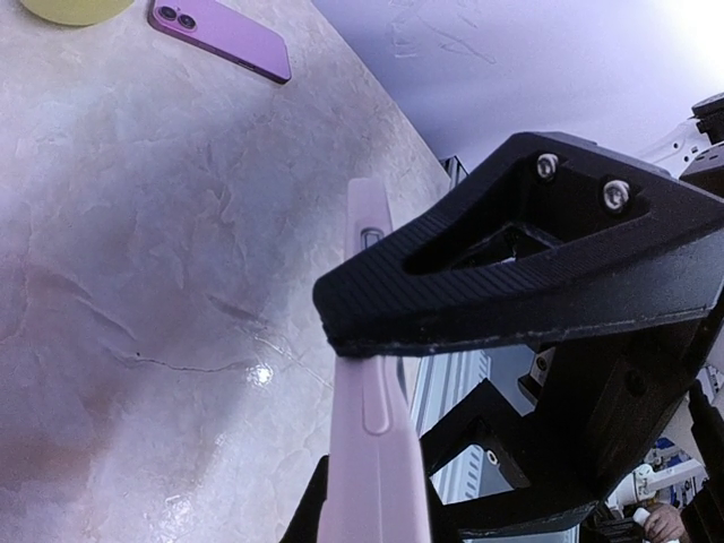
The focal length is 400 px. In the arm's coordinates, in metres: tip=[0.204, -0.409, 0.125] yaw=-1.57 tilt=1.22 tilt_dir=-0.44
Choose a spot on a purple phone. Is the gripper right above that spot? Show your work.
Purple phone: at (205, 23)
Spot straight below the gripper: (181, 470)
Error right in the picture ≈ -0.077 m (measured parallel to the ground, though from here the point appears right of the landing spot)
Error up in the picture ≈ 0.313 m
Picture right, in the arm's axes = (cos(yaw), sin(yaw)) = (cos(-1.57), sin(-1.57)) = (0.001, -1.000)
Picture up, in the arm's axes = (-sin(yaw), cos(yaw)) = (1.000, 0.001)
Move = error right · picture right + error up · picture up = -0.077 · (0.001, -1.000) + 0.313 · (1.000, 0.001) = (0.313, 0.077) m
Target = tip + move = (0.204, -0.409) + (0.313, 0.077) = (0.517, -0.332) m
Distance to move = √(0.313² + 0.077²) = 0.322 m
Lined up (within 0.02 m)? 0.322 ≥ 0.02, so no
